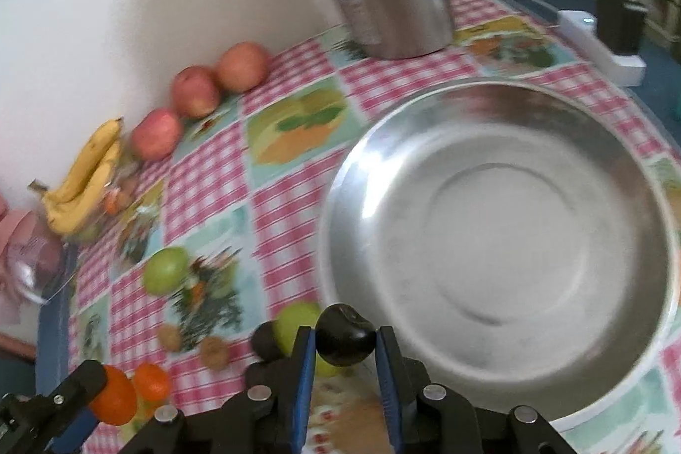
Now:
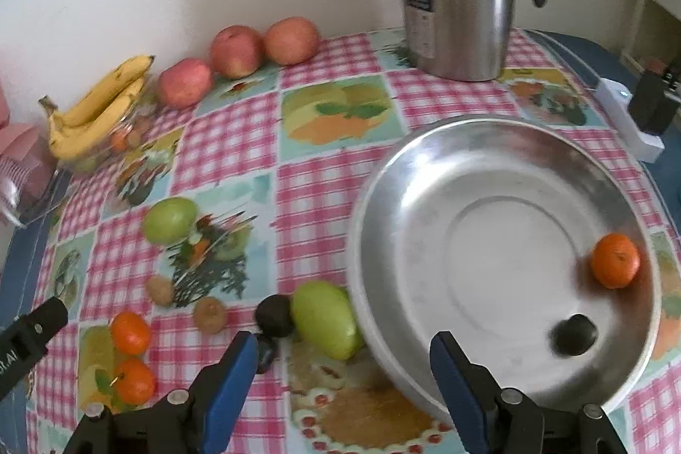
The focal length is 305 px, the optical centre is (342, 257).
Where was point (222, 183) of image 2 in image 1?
[206, 223]
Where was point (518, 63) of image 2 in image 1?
[471, 21]
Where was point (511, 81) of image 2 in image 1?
[467, 42]
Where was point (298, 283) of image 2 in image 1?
[286, 306]
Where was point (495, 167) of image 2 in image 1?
[463, 137]
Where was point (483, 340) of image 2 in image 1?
[481, 327]
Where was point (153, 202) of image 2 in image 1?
[150, 255]
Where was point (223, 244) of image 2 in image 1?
[216, 283]
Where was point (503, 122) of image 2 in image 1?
[455, 89]
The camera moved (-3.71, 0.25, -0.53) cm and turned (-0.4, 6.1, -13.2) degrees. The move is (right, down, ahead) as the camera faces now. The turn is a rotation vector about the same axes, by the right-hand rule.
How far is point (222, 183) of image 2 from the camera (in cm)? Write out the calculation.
Match in image 1: (206, 223)
Lens distortion: too large to triangulate
Depth: about 26.7 cm
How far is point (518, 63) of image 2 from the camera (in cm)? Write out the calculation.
Match in image 1: (471, 21)
Lens distortion: too large to triangulate
Depth: about 28.4 cm
